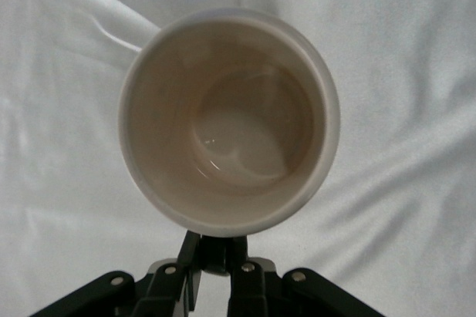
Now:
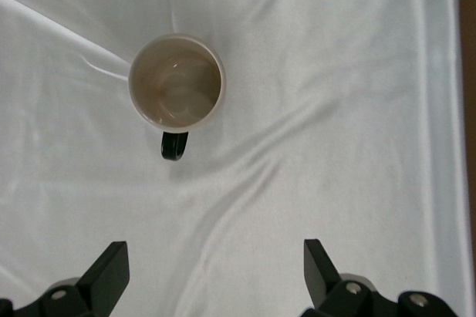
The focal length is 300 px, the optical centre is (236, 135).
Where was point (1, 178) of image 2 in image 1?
out of view
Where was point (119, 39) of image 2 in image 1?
out of view
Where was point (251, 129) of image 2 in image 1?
[360, 155]
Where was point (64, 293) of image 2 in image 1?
on the gripper
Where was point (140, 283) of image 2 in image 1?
out of view
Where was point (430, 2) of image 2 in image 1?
out of view
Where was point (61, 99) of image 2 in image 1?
[60, 86]
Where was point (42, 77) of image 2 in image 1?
[33, 49]
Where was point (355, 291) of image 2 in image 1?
on the gripper
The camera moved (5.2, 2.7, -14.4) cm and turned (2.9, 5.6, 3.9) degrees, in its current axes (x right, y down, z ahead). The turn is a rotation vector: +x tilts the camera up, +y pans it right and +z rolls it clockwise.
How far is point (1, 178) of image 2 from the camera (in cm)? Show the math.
Same point in image 1: out of view, so can't triangulate
Depth: about 37.4 cm
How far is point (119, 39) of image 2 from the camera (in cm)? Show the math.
Same point in image 1: out of view, so can't triangulate
Depth: about 36.7 cm
